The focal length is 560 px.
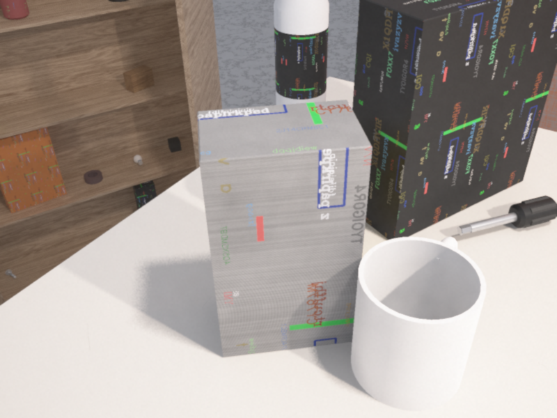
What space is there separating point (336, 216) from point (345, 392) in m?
0.125

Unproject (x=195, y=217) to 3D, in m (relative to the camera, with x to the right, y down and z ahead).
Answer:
(-0.079, 0.008, 0.533)

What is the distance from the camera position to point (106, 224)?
199.8 centimetres

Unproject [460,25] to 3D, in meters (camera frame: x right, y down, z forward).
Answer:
(0.130, -0.131, 0.400)

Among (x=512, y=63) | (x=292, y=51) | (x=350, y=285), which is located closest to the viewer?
(x=350, y=285)

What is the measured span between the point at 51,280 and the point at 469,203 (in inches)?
15.06

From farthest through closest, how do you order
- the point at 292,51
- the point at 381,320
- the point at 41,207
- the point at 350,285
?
the point at 41,207
the point at 292,51
the point at 350,285
the point at 381,320

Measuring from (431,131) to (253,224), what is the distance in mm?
189

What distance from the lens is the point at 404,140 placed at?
0.435 meters

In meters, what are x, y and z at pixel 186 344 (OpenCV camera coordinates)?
(-0.067, 0.099, 0.409)

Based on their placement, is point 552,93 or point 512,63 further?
point 552,93

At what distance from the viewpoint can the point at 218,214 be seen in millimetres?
323

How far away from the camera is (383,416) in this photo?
359mm

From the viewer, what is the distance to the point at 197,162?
1451 mm

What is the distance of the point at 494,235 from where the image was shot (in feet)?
1.648

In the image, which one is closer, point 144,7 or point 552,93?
point 552,93

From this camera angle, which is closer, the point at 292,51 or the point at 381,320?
the point at 381,320

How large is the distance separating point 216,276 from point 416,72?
20.2 cm

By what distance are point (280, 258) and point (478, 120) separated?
23.2cm

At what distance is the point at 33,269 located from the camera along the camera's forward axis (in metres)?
1.850

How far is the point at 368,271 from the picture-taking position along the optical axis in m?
0.368

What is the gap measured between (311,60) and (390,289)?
0.313m

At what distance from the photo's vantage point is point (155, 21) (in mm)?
1717
